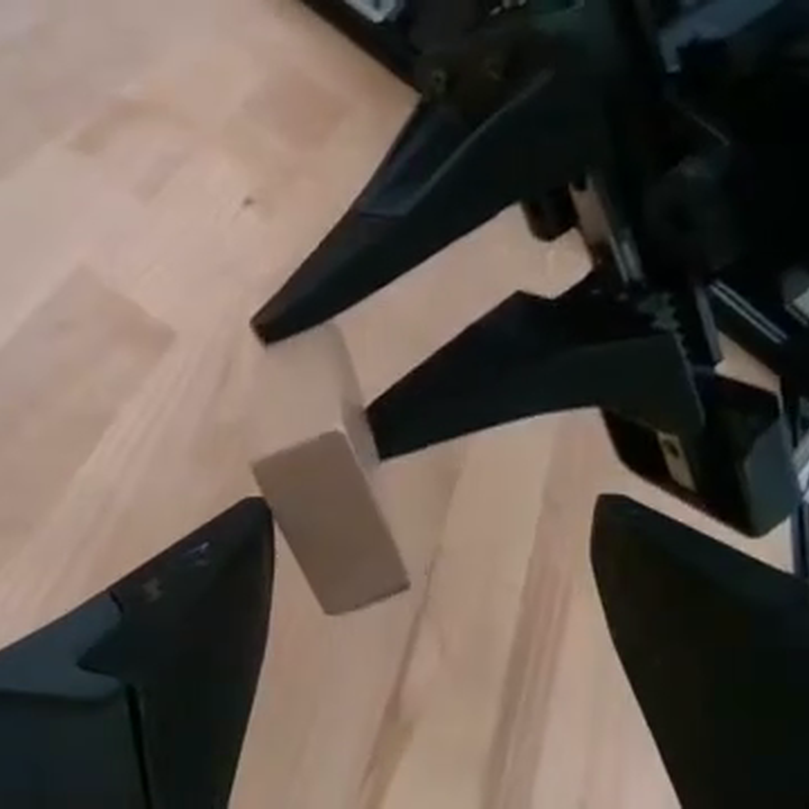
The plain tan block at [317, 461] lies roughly 2.0 centimeters from the fingertips.
